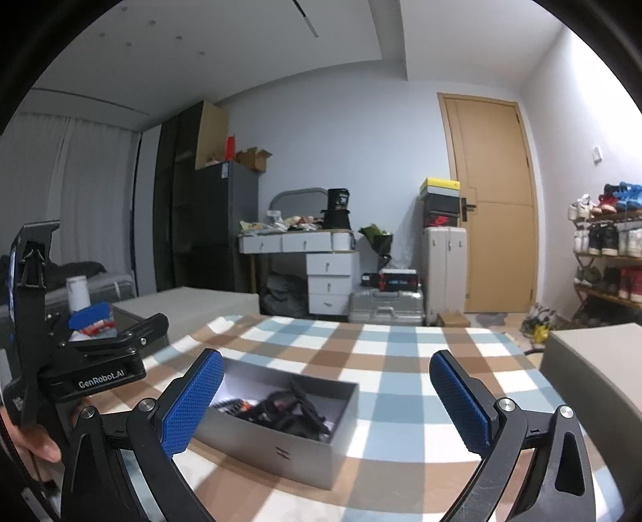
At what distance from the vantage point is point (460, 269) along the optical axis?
1491mm

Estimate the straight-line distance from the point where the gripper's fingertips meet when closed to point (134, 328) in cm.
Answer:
14.2

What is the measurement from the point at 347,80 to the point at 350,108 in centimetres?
37.2

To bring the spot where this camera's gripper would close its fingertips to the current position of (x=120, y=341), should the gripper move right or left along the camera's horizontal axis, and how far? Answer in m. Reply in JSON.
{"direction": "left", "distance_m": 0.136}

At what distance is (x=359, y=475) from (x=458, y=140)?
2.421m

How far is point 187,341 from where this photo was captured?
47.1cm

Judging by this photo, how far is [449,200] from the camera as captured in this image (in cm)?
154.3

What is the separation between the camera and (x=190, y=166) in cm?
207.1

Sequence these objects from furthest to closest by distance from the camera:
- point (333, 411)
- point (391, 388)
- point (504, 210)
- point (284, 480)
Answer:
1. point (504, 210)
2. point (391, 388)
3. point (333, 411)
4. point (284, 480)

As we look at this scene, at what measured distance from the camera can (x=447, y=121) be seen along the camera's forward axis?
174.4 centimetres

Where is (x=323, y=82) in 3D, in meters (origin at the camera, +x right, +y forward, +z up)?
(-0.050, 1.986, 2.053)

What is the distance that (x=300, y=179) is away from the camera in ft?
7.276

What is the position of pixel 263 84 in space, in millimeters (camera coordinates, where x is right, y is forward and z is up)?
(-744, 2127, 2247)

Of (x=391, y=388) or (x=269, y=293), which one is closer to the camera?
(x=391, y=388)

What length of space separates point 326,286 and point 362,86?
1997 mm

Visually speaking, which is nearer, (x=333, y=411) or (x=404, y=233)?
(x=333, y=411)

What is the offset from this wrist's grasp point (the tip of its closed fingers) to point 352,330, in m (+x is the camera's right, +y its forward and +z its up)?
(0.057, 0.438, -0.083)

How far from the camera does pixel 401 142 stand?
1.905 m

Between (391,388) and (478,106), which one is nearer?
(391,388)

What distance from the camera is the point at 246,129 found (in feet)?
7.569

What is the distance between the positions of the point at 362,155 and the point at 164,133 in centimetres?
240.7

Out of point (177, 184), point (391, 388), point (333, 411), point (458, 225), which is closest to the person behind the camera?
point (333, 411)

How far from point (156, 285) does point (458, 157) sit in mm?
3481

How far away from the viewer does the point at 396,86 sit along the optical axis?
5.932 ft

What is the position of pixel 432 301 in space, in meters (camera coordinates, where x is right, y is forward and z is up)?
(0.703, 1.564, -0.151)

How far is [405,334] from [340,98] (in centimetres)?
240.4

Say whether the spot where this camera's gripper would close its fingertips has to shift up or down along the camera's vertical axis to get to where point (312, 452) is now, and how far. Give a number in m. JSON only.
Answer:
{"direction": "down", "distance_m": 0.093}
